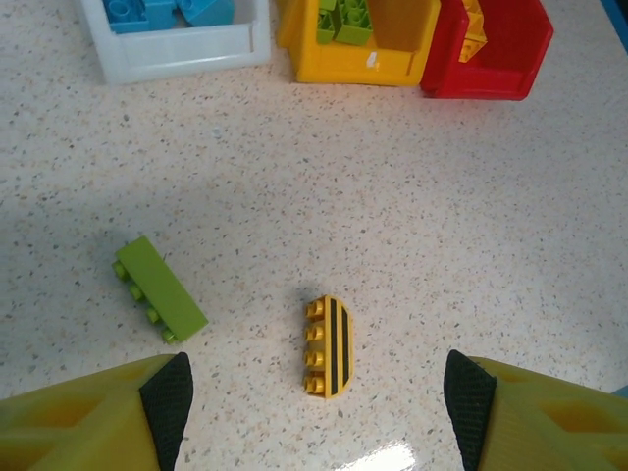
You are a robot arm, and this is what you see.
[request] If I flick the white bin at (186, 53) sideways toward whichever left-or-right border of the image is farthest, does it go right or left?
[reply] right
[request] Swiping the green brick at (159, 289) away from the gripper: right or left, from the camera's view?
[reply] left
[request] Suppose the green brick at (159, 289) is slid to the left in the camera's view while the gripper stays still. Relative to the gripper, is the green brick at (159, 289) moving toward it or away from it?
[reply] away from it
